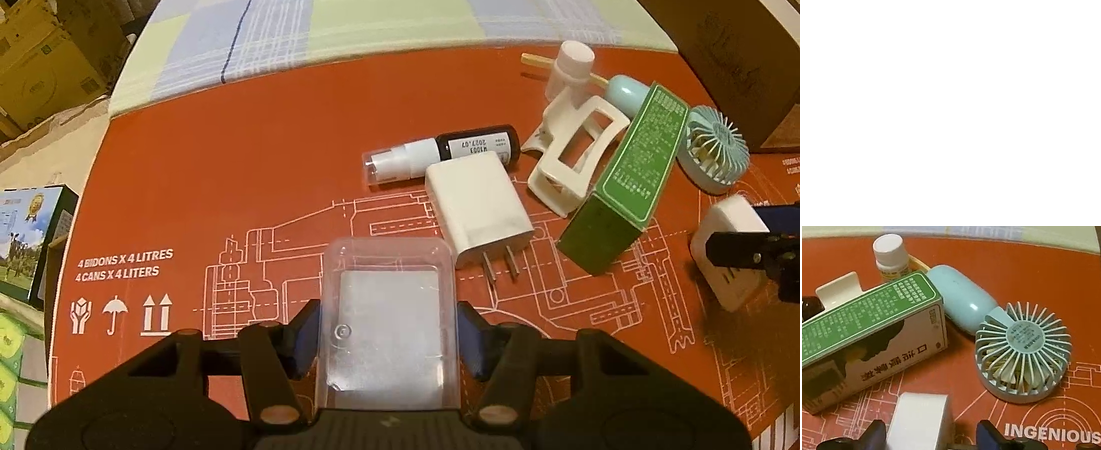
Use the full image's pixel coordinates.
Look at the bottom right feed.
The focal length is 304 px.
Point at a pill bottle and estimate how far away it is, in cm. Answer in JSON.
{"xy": [889, 252], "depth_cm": 22.3}
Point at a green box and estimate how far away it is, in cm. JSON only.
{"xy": [860, 325], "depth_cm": 17.2}
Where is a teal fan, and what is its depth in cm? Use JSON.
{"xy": [1020, 353], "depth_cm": 17.5}
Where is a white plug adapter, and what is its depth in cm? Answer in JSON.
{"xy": [915, 438], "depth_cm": 12.3}
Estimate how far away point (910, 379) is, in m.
0.213
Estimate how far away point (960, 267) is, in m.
0.264
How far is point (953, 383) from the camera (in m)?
0.207
